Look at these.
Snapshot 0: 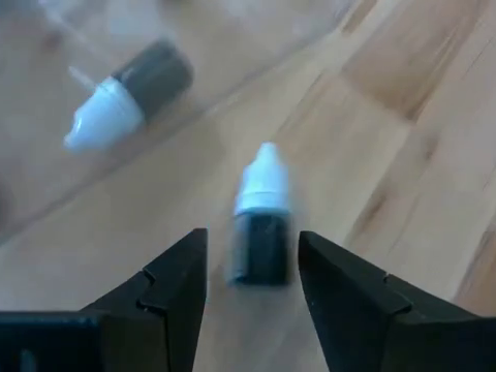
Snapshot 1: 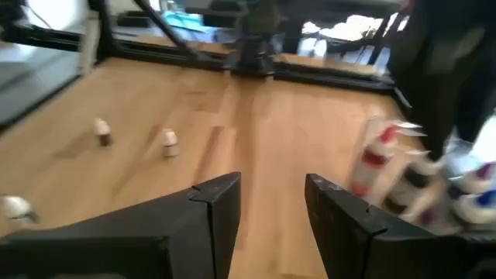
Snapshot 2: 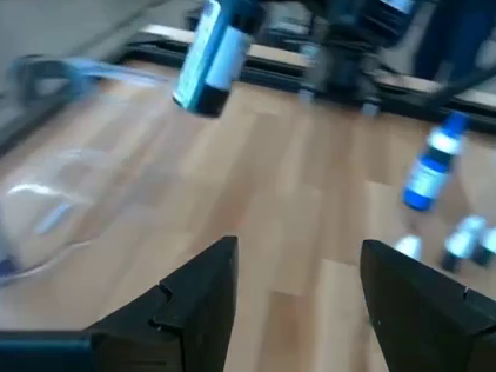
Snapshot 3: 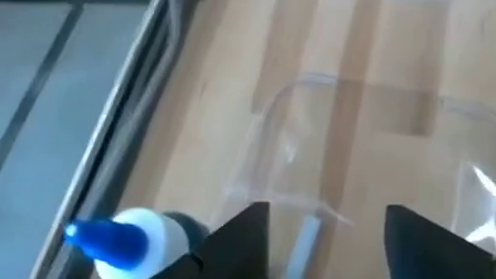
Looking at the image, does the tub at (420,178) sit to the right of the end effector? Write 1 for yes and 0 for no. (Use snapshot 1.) 1
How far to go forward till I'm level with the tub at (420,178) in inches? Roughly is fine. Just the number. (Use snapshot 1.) 7
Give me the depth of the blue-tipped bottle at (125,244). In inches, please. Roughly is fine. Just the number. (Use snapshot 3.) 5
